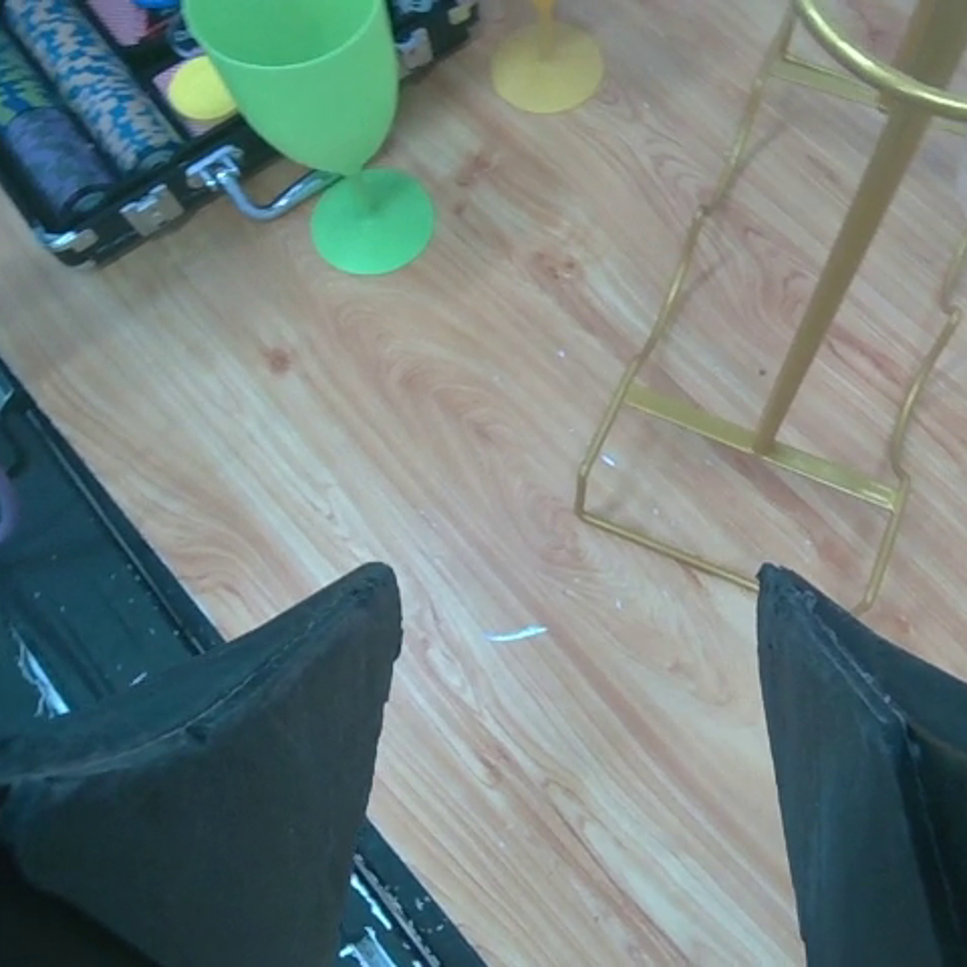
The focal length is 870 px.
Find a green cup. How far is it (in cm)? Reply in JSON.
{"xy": [297, 75], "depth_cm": 35.8}
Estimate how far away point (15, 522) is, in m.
0.458
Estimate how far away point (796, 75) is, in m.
0.561
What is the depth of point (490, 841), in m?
0.413
